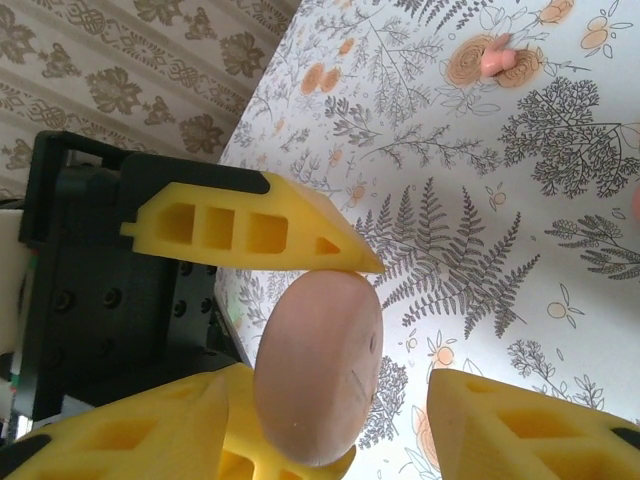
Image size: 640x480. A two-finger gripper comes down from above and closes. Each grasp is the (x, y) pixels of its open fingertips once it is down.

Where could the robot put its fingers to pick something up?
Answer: [[462, 64], [553, 50]]

